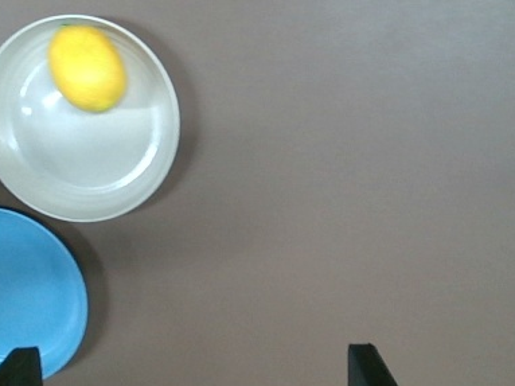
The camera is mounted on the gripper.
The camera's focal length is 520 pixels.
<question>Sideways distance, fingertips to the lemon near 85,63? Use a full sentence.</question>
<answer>The left/right displacement of the lemon near 85,63 relative to the tool tip is 11.1 centimeters left.</answer>
